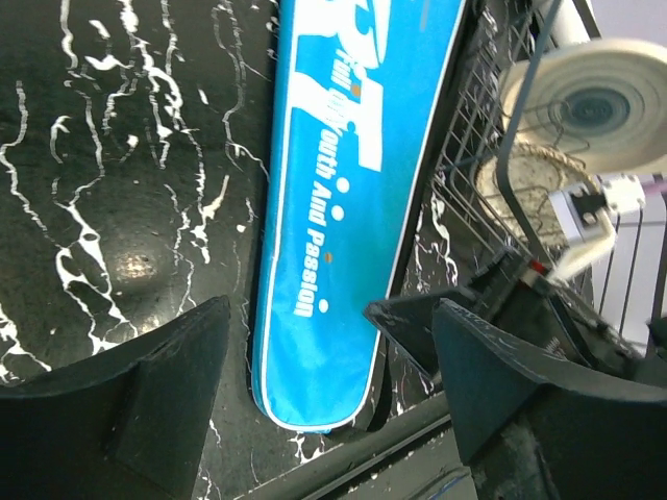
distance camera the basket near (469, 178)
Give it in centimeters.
I'd say 42.8 cm.
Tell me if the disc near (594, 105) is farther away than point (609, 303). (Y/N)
N
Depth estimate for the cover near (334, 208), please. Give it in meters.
0.334 m from the camera.
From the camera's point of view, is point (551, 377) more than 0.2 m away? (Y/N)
N
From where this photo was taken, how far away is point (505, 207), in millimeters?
453 mm from the camera.
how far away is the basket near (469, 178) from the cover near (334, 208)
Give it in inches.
About 6.9 in apart.
